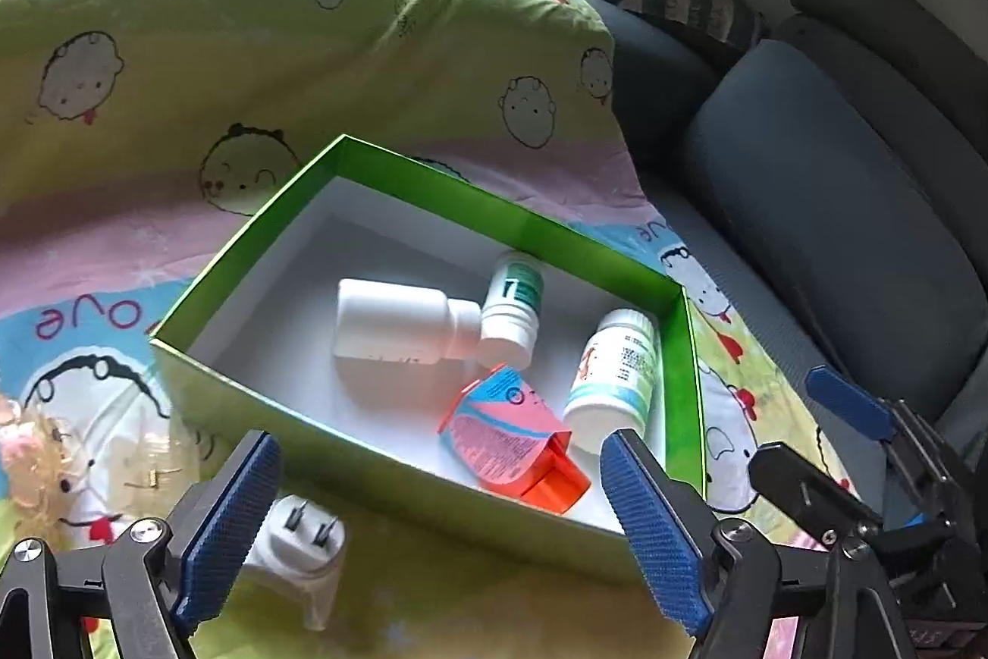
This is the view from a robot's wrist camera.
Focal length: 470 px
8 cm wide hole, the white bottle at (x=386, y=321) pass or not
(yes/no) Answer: Yes.
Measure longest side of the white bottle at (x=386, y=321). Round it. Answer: ~8 cm.
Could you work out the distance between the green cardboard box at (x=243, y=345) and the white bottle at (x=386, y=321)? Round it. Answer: ~9 cm.
